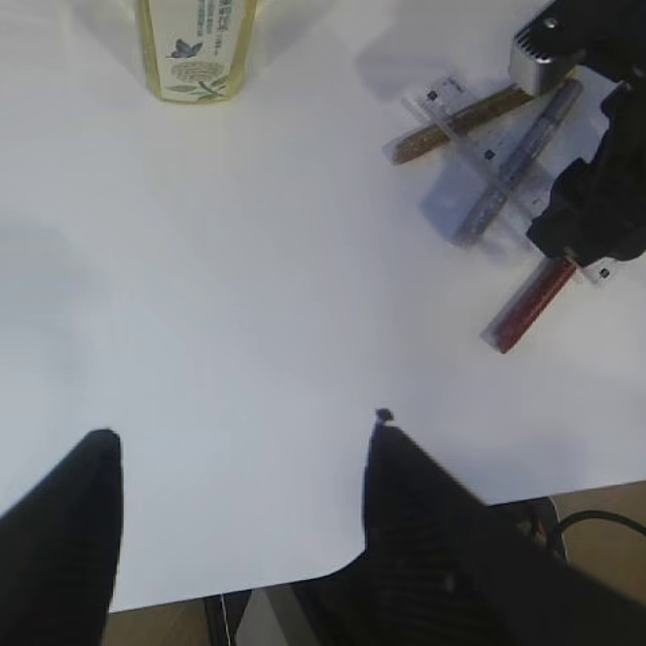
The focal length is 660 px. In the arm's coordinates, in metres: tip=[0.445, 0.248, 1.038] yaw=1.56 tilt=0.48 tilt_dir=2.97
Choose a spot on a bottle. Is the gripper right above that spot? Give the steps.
Bottle: pixel (195, 41)
Where the gripper would land: (199, 402)
Error right in the image ≈ -0.006 m
Error up in the image ≈ 0.181 m
Image right, in the arm's axes = (cos(yaw), sin(yaw)) = (cos(1.56), sin(1.56)) = (0.011, 1.000)
Image up, in the arm's axes = (-sin(yaw), cos(yaw)) = (-1.000, 0.011)
Move = error right * image right + error up * image up = -0.006 * (0.011, 1.000) + 0.181 * (-1.000, 0.011) = (-0.181, -0.004) m
New position = tip + move = (0.445, 0.248) + (-0.181, -0.004) = (0.264, 0.244) m
Length of the move = sqrt((-0.181)^2 + (-0.004)^2) = 0.181 m
Lined up (within 0.02 m)? 0.181 >= 0.02, so no
